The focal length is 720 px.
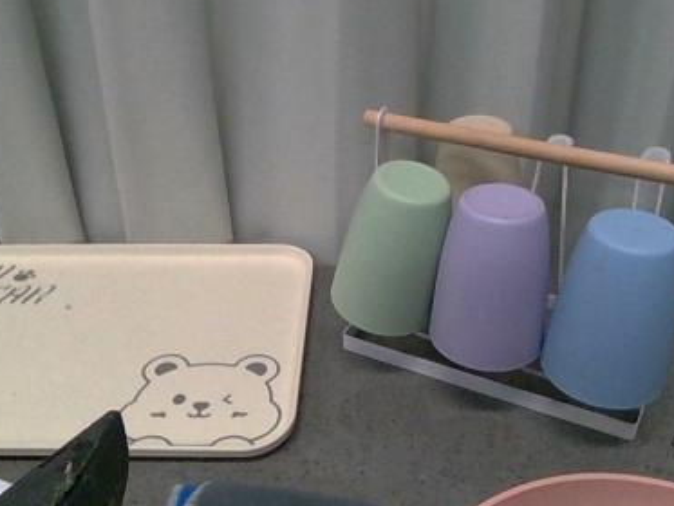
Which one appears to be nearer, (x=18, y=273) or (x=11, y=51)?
(x=11, y=51)

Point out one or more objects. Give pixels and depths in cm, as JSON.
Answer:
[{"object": "cup rack", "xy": [595, 158], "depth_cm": 47.2}]

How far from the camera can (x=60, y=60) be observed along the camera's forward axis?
62.2 cm

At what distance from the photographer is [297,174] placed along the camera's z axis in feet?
2.13

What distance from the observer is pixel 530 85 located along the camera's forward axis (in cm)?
59.2

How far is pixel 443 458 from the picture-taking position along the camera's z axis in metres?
0.47

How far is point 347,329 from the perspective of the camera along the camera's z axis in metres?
0.57

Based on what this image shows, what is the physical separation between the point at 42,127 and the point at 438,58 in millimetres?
351

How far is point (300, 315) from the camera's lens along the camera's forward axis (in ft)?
2.00

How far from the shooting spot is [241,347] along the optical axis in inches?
22.65

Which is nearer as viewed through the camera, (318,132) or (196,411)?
(196,411)

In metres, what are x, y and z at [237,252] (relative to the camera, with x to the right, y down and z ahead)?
(-0.095, -0.001, 0.695)

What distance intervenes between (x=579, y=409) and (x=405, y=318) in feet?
0.43

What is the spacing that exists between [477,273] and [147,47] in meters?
0.33

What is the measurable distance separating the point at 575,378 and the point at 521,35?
28.8cm

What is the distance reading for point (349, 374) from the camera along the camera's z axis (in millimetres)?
548

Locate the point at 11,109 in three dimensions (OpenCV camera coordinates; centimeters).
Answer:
(-27.5, -12.1, 61.4)

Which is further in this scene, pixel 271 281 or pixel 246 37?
pixel 271 281
